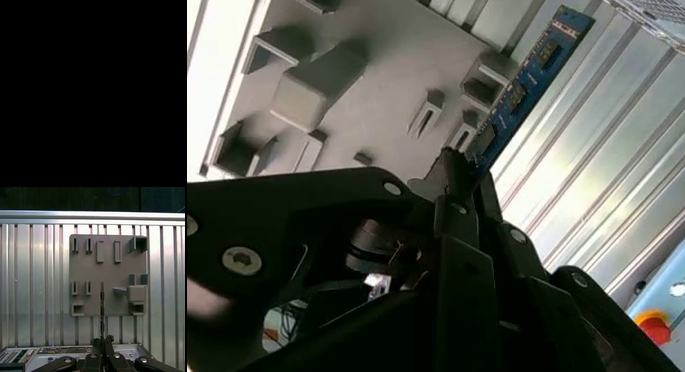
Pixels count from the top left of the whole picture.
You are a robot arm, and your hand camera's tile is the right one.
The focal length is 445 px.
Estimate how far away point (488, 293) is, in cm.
9.3
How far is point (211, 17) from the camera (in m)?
0.368
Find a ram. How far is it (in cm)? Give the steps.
Location: (527, 83)
Edges: (473, 164), (579, 12)
Span in the image = √((579 - 473)² + (164 - 12)²) = 185 px
Real span ≈ 5.9 cm
Depth = focal length · real span / span in the image = 445 · 5.9 / 185 = 14.2 cm
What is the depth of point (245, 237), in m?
0.081
